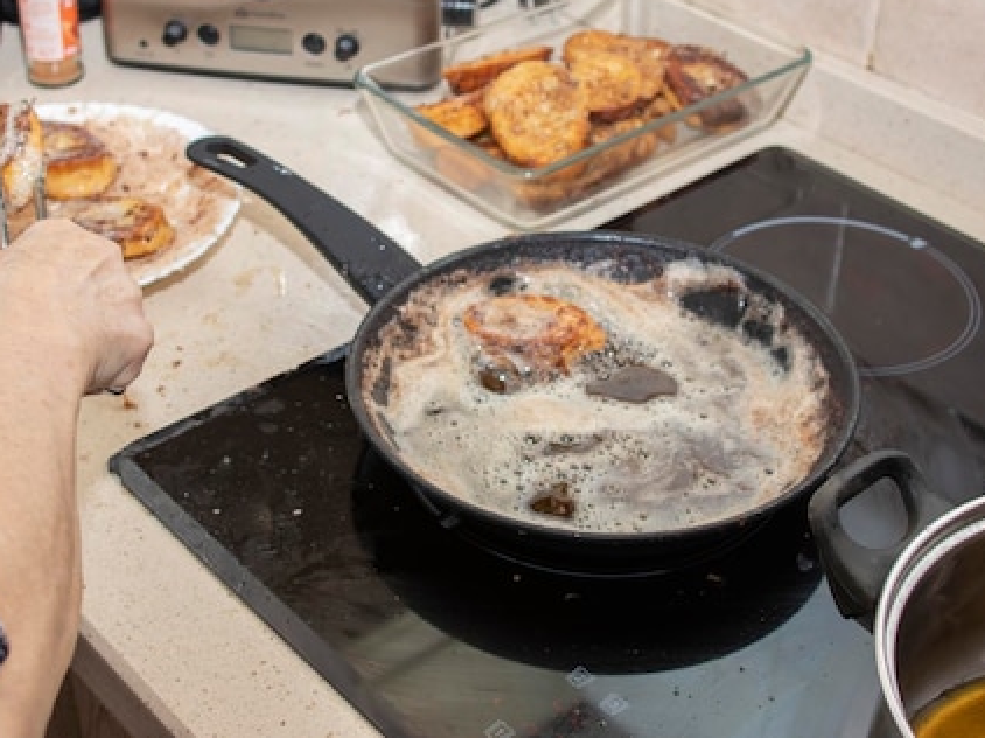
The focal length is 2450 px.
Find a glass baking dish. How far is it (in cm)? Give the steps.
Pixel: (598, 157)
Endpoints: (383, 134), (808, 64)
Span in the image = sqrt((808 - 383)^2 + (134 - 64)^2) = 431 px
True span: about 27.5 cm
Depth = focal length * true span / span in the image = 2450 * 27.5 / 431 = 156.3 cm
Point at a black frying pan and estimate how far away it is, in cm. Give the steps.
Pixel: (570, 251)
Endpoints: (187, 152), (827, 470)
Span in the image = sqrt((827 - 187)^2 + (470 - 152)^2) = 715 px
True span: about 39.1 cm
Depth = focal length * true span / span in the image = 2450 * 39.1 / 715 = 134.0 cm
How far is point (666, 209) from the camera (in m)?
1.51
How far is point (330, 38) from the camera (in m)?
1.64
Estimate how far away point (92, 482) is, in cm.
130.0
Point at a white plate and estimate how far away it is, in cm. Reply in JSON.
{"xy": [131, 141], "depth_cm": 156.7}
